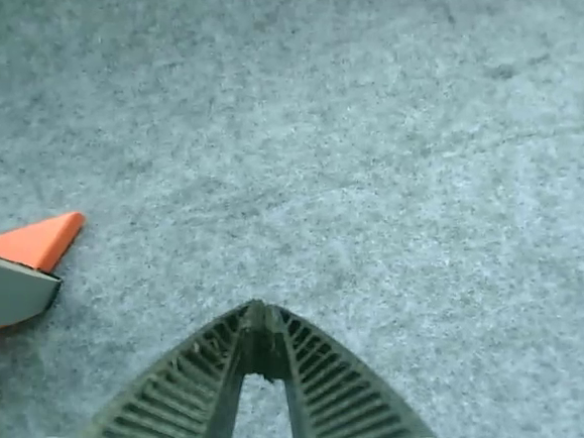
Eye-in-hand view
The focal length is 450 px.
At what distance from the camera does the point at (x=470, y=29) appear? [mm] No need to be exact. ~226mm
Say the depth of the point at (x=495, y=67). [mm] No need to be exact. ~216mm
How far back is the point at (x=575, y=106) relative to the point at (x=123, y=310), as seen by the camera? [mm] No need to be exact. ~29mm
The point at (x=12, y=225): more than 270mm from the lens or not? no
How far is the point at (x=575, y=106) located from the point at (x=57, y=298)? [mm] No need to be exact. ~235mm
